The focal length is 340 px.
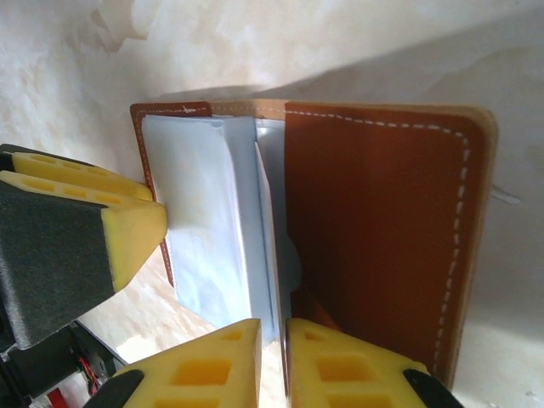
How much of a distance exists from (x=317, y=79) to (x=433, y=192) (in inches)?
1.82

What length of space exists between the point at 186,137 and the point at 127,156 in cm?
8.0

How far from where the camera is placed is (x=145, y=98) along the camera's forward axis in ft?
0.51

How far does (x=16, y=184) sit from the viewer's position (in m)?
0.11

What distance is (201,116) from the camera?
130 millimetres

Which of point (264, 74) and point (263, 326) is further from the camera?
point (263, 326)

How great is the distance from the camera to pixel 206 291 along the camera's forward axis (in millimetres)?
152

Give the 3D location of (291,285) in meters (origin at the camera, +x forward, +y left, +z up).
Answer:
(0.125, -0.007, -0.029)

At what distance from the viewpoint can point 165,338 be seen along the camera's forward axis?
24.3 centimetres

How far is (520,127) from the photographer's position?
0.07 meters

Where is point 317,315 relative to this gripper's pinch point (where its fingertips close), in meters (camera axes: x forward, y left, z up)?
(0.029, -0.016, -0.004)

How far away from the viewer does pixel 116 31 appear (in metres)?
0.15

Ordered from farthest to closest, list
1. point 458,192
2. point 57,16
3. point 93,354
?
point 93,354 > point 57,16 > point 458,192

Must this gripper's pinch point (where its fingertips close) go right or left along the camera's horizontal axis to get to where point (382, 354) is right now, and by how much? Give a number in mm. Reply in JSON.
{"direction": "right", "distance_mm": 22}

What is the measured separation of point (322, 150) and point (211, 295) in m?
0.09

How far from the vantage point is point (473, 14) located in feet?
0.23

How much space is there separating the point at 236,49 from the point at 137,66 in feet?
0.21

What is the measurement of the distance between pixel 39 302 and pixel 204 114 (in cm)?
8.9

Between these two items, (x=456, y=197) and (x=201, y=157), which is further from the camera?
(x=201, y=157)

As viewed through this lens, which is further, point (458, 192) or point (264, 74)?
point (264, 74)

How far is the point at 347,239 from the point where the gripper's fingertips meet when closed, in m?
0.04

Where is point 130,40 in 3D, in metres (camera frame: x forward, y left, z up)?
(0.149, 0.064, 0.075)

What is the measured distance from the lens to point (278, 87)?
0.11 meters

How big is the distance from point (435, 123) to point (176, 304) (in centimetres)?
18.4

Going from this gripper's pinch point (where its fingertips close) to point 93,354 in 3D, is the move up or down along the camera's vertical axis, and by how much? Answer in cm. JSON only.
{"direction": "down", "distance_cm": 12.9}

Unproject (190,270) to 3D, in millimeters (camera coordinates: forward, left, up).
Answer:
(155, 38, -29)

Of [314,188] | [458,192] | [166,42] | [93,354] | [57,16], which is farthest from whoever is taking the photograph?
[93,354]
